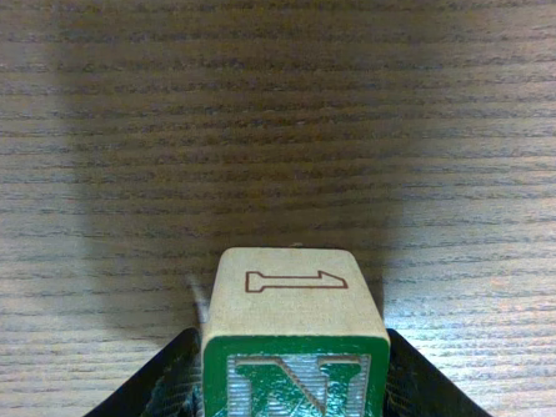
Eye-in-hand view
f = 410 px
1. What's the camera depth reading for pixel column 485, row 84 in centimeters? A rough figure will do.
8 centimetres.
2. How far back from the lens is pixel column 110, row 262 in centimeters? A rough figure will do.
9 centimetres.
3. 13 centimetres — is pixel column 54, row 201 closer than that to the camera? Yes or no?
Yes.
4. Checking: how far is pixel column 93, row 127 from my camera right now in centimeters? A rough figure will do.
8 centimetres.
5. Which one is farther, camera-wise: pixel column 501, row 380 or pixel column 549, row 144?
Pixel column 501, row 380.
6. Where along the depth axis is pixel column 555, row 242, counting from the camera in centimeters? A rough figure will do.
9 centimetres.
